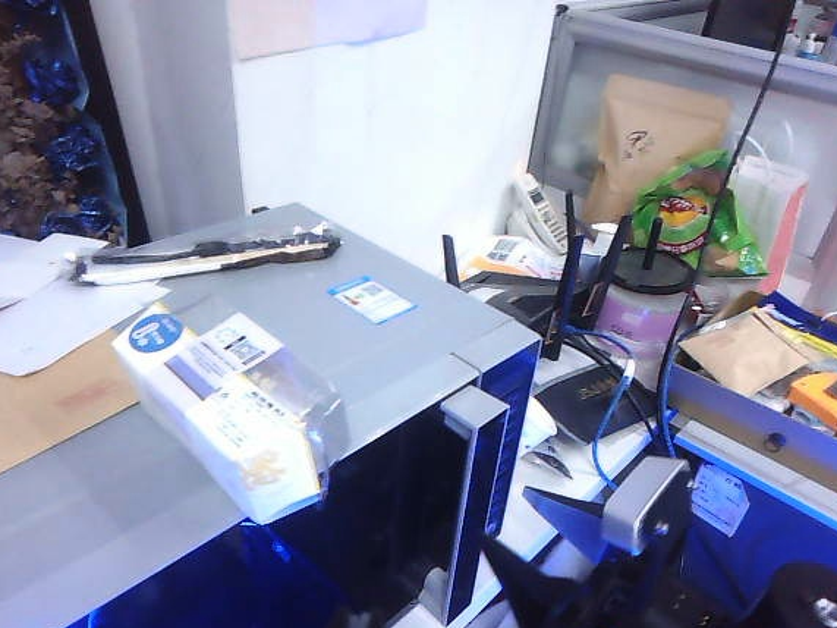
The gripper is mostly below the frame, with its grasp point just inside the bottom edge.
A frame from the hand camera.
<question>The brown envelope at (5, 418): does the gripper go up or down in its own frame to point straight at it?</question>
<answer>down</answer>
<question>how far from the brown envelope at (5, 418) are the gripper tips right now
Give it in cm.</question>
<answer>38.7cm</answer>
